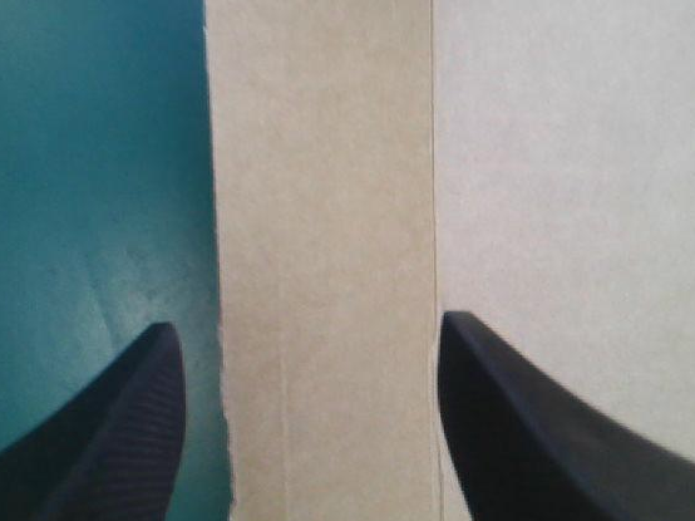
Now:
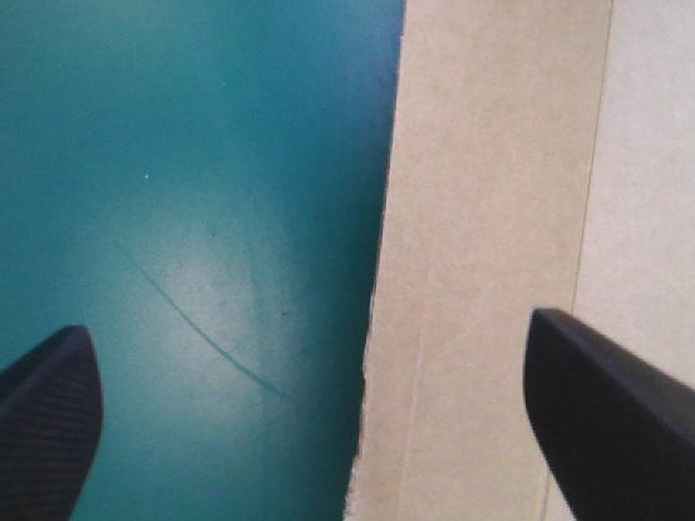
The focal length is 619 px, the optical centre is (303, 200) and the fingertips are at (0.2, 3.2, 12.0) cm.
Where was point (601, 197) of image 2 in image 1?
[446, 178]
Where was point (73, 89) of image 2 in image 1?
out of view
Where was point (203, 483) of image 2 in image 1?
out of view
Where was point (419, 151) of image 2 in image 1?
[246, 156]
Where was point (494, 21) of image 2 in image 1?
[309, 3]
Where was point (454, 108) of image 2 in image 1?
[279, 104]
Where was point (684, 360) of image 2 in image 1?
[549, 332]
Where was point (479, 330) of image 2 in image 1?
[344, 338]
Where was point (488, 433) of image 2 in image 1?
[370, 442]
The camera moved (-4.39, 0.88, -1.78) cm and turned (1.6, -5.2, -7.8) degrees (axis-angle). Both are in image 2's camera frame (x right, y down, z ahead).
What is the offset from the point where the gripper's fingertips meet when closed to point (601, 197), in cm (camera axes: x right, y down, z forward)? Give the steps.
In image 1: (446, 178)
Lens distortion: small
Without the rotation = (446, 178) rotated by (-1.6, 5.2, 7.8) degrees = (507, 219)
Shift in x = 507 - 601 = -94 px
Pixels from centre = 507 - 303 = 204 px
Depth = (focal length * move right - pixels from centre * move ahead) / shift = (619 * (-4.39) - 204 * (-1.78)) / (-94) = (-2717.41 - (-363.12)) / (-94) = -2354.29 / (-94) = 25.0 cm
Right of the camera ~ 11.9 cm
Down from the camera ~ -0.1 cm
Offset = (right, down, depth) - fingertips = (11.9, -0.1, 25.0) - (0.2, 3.2, 12.0) = (11.7, -3.3, 13.0) cm
Would the fingertips close on that exact spot? no
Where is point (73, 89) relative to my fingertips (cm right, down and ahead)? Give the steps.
In image 1: out of view, so can't triangulate
Depth ~ 30.1 cm
Right of the camera = (x - centre x) * depth / focal length = (73 - 303) * 30.1 / 619 = -11.2 cm
Down from the camera = (y - centre y) * depth / focal length = (89 - 200) * 30.1 / 619 = -5.4 cm
Offset = (right, down, depth) - fingertips = (-11.2, -5.4, 30.1) - (0.2, 3.2, 12.0) = (-11.4, -8.6, 18.1) cm
Would the fingertips close on that exact spot? no
